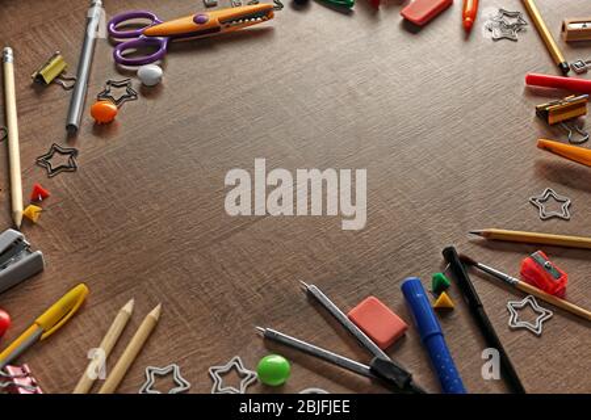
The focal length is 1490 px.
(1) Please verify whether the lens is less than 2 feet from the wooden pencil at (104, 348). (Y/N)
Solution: N
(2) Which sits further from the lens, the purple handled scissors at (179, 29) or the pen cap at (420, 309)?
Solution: the purple handled scissors
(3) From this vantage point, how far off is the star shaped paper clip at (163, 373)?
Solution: around 3.8 feet
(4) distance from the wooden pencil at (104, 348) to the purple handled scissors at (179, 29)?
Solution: around 1.3 feet
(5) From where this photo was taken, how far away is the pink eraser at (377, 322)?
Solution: around 4.0 feet
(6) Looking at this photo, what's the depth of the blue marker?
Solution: around 3.9 feet
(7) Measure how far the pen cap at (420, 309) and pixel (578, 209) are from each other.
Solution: around 0.6 feet
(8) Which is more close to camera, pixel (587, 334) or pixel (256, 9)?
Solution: pixel (587, 334)
